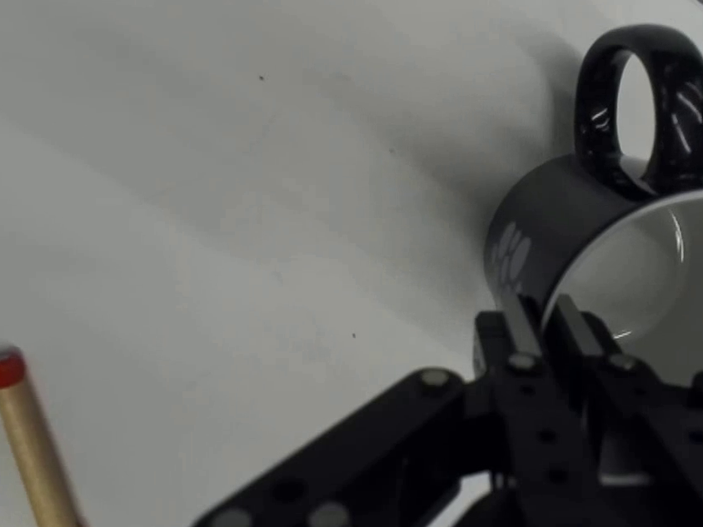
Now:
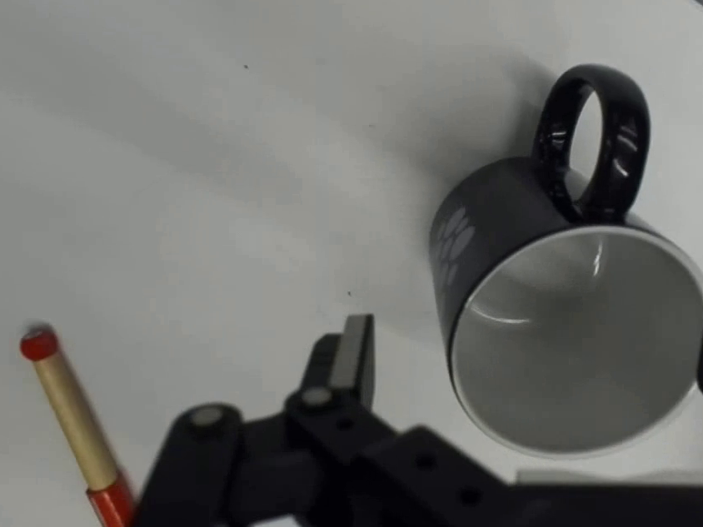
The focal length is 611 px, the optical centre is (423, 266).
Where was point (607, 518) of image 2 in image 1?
on the gripper
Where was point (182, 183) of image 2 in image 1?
[180, 196]
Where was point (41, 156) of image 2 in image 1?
[26, 157]
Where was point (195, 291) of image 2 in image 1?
[184, 319]
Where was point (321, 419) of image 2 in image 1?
on the gripper
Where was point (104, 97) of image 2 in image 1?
[101, 96]
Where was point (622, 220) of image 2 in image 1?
moved
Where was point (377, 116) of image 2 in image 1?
[401, 133]
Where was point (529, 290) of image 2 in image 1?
hidden
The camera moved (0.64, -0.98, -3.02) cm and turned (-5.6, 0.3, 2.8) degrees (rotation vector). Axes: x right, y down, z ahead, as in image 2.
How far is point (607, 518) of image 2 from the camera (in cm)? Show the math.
Same point in image 1: it moves with the camera, so can't triangulate
Estimated depth ≈ 8.7 cm
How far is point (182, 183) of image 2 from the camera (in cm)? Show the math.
Same point in image 1: (180, 196)
Lens distortion: small
Corrected for the turn = (180, 196) rotated by (5.6, -0.3, -2.8) degrees = (168, 147)
Shift in y = 147 − 183 = -36 px
Pixels from centre = 147 − 266 = -119 px
Depth = (focal length × move down − pixels from centre × move ahead) ÷ shift = (611 × (-0.98) − (-119) × (-3.02)) ÷ (-36) = (-598.78 − 359.38) ÷ (-36) = -958.16 ÷ (-36) = 26.6 cm
